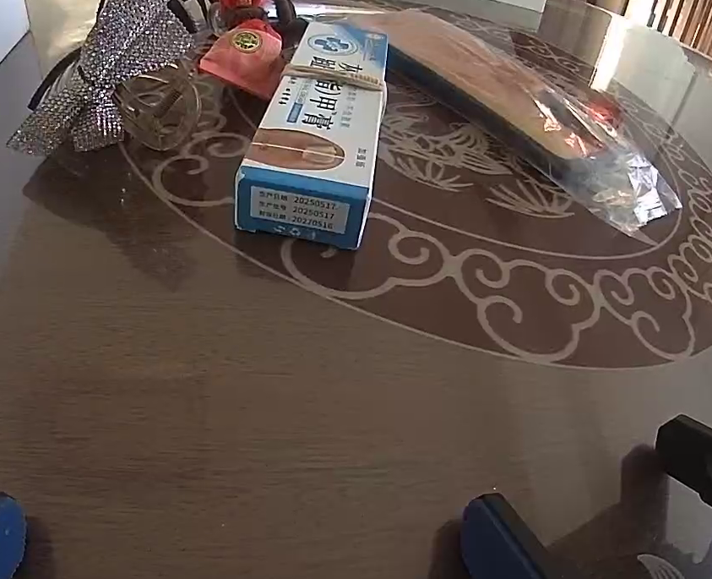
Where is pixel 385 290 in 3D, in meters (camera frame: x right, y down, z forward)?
(0.010, 0.000, 0.172)

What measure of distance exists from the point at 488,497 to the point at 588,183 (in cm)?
18.9

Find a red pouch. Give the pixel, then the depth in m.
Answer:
(244, 46), 0.221 m

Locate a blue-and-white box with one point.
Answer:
(313,135)

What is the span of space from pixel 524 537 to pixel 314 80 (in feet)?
0.610

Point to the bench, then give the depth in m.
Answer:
(219,406), 0.134 m

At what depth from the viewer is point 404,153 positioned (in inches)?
9.02

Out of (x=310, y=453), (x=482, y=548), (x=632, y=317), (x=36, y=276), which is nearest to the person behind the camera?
(x=482, y=548)

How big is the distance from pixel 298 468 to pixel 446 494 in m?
0.040

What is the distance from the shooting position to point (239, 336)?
15.1 centimetres

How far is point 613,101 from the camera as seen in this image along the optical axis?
0.339 meters

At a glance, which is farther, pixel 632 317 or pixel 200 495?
pixel 632 317

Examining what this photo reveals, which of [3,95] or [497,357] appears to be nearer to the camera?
[497,357]

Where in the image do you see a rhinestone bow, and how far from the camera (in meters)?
[117,51], 0.162 meters

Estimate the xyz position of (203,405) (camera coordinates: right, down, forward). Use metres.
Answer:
(-0.041, 0.031, 0.134)

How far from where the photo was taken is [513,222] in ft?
0.690

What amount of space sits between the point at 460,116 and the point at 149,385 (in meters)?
0.209

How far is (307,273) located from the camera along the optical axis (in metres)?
0.172

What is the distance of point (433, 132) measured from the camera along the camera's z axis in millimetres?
246

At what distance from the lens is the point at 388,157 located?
0.225 m

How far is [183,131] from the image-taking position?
210 mm
